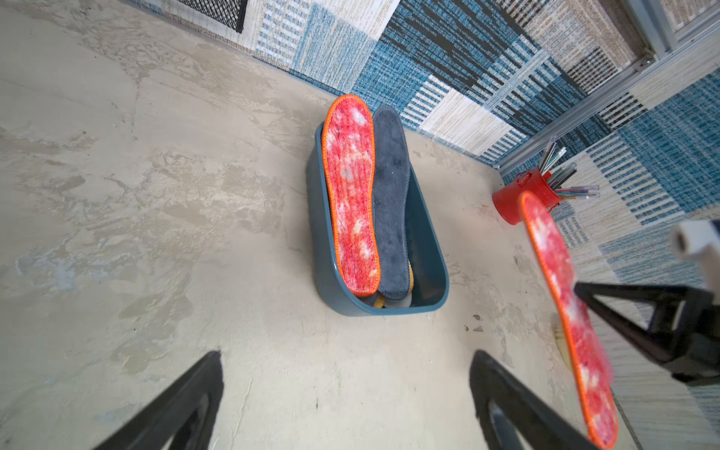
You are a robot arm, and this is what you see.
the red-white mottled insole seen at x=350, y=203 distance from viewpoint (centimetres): 30.0
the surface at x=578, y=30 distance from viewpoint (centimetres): 49.4
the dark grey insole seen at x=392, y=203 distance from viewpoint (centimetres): 35.1
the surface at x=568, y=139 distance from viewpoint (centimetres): 65.9
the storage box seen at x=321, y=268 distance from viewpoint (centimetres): 26.7
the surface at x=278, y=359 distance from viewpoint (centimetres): 23.1
